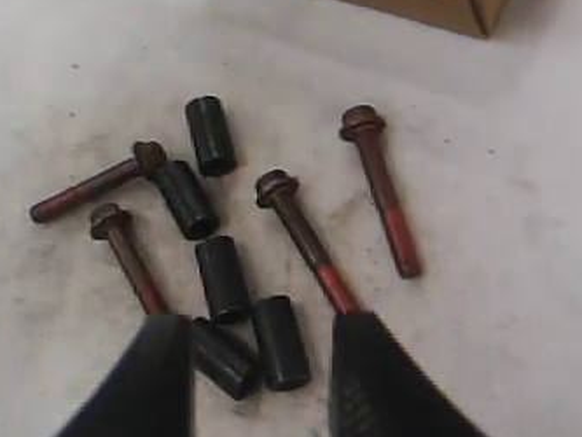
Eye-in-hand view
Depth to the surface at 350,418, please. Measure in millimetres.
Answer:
About 104 millimeters from the camera.
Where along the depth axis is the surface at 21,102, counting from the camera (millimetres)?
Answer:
Somewhere near 445 millimeters.
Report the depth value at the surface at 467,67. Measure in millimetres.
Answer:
It's about 366 millimeters away.
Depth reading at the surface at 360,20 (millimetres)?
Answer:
Approximately 391 millimeters.
